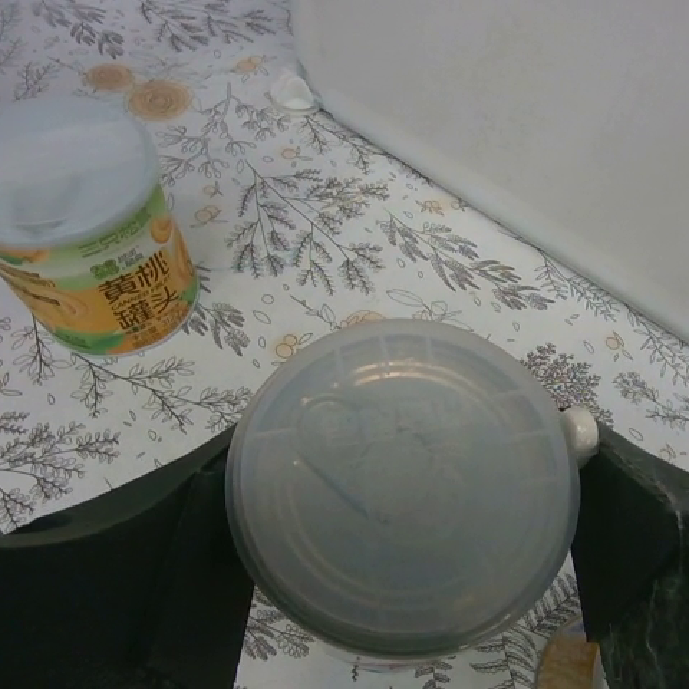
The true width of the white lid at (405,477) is 61 millimeters.
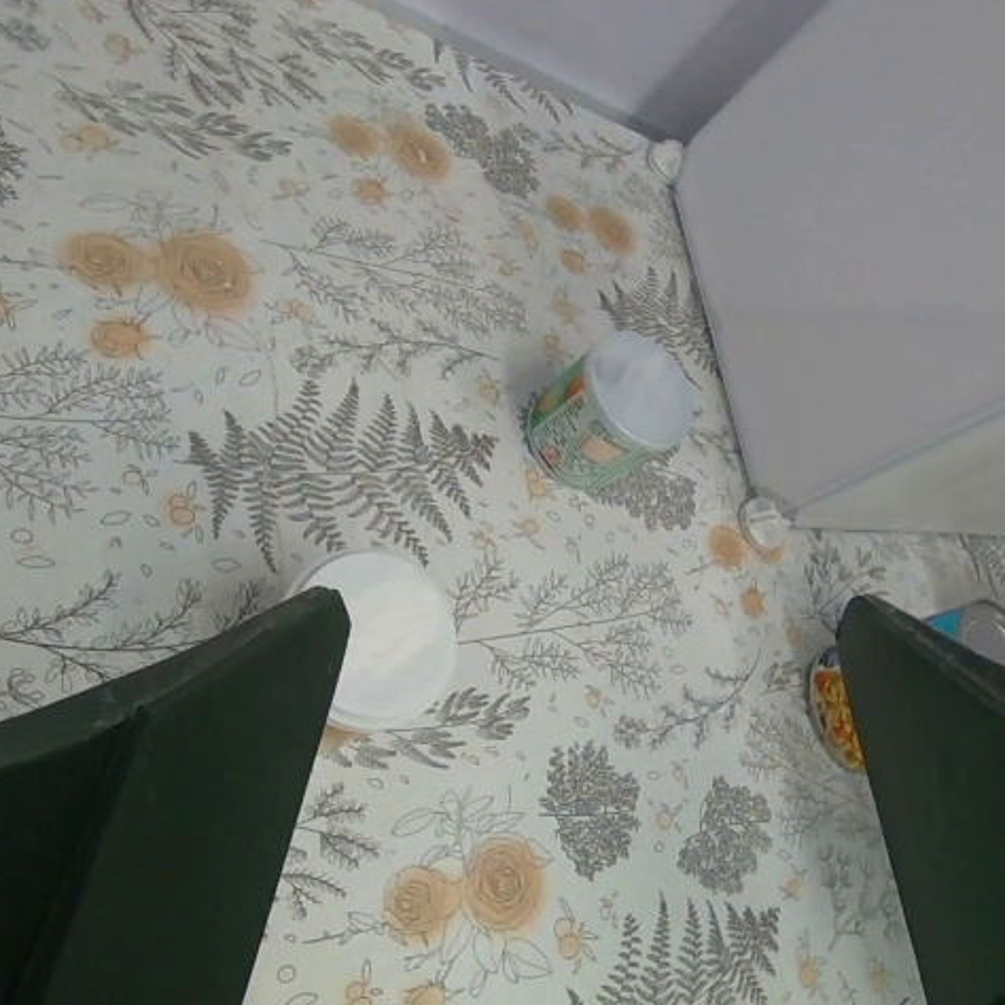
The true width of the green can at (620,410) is 61 millimeters.
